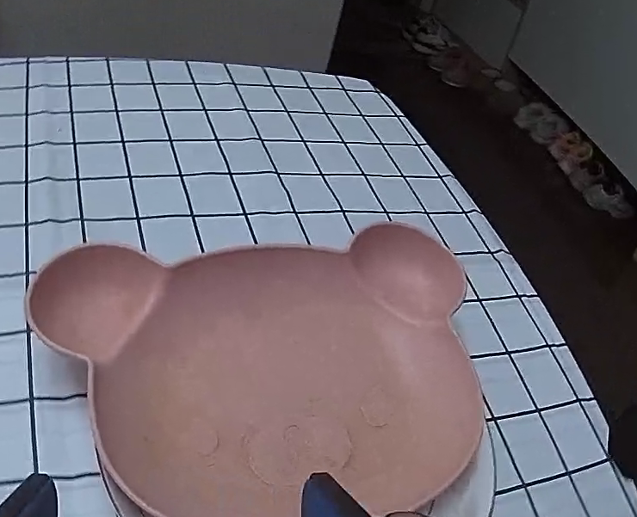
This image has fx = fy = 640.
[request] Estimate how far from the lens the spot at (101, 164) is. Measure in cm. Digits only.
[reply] 46.5
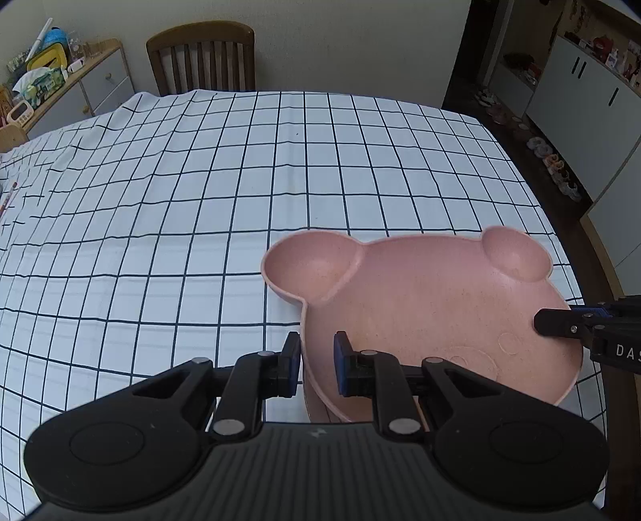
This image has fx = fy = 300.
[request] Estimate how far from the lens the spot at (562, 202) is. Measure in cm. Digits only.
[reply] 146.6
